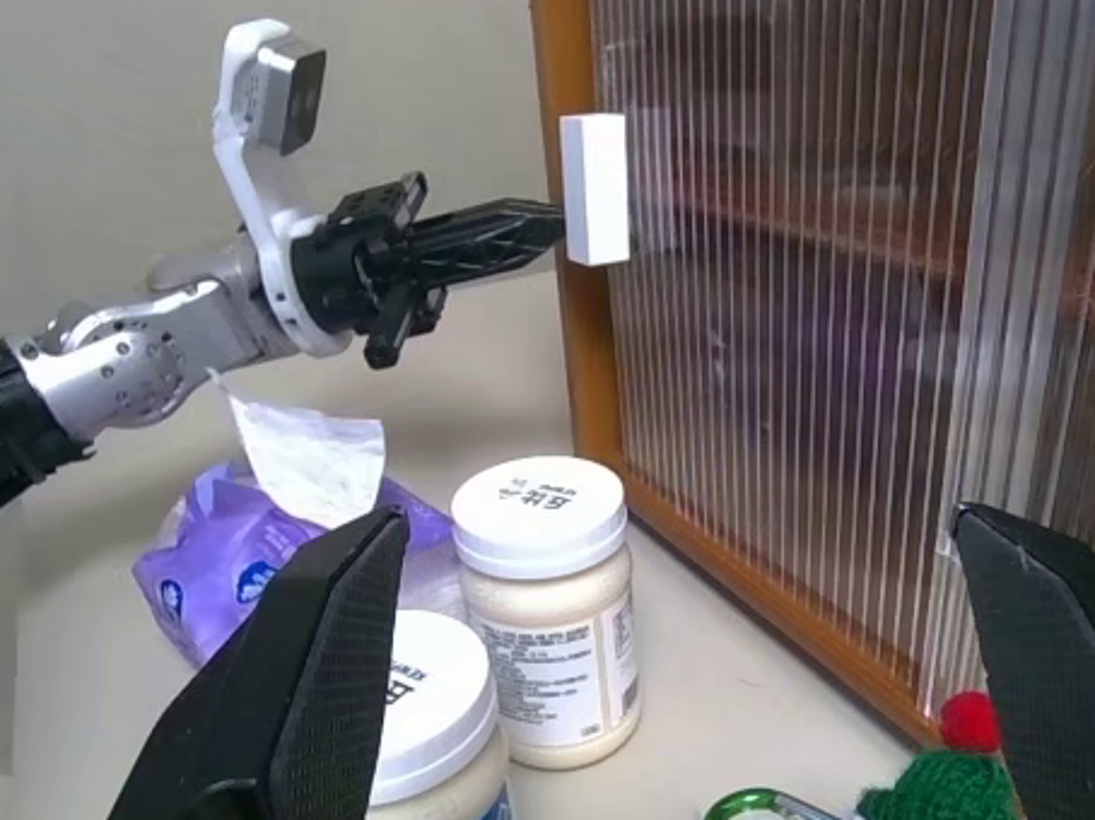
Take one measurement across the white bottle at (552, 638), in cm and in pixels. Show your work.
Actual size ~ 9.7 cm
Edges: (533, 459), (567, 769)
Apparent size = sqrt((567 - 533)**2 + (769 - 459)**2) = 312 px
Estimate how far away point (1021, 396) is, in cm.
21.6
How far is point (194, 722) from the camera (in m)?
0.071
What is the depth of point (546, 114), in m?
0.363
